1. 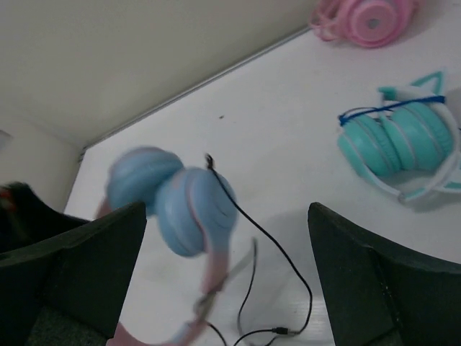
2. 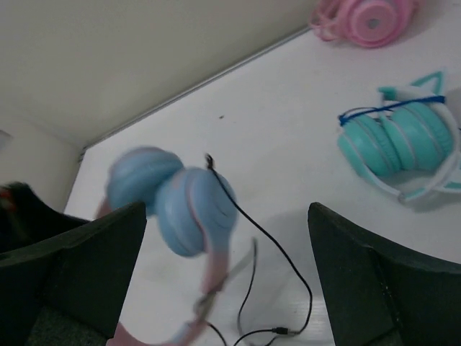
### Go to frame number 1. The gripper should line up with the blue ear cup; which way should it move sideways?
left

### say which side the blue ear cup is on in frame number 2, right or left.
left

